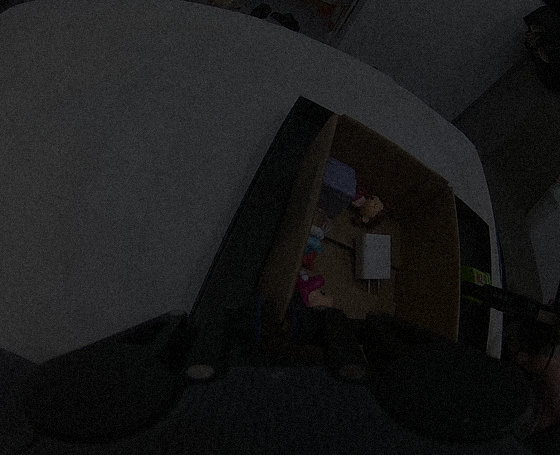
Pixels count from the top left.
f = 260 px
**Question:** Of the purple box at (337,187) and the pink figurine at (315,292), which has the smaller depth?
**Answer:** the pink figurine

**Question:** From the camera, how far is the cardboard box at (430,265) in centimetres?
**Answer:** 22.1 cm

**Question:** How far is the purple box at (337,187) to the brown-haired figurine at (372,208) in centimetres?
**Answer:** 5.2 cm

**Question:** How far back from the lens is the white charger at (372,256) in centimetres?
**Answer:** 23.9 cm

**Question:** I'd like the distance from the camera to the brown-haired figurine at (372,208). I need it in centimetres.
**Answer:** 25.5 cm

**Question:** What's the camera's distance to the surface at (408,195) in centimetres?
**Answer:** 25.7 cm

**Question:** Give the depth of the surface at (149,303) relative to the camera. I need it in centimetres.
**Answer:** 19.1 cm

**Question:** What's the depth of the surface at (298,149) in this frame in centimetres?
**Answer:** 30.4 cm

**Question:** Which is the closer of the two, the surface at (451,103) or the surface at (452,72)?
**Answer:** the surface at (452,72)

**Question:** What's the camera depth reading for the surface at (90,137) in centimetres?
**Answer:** 22.4 cm

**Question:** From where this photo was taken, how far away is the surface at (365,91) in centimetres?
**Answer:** 42.6 cm

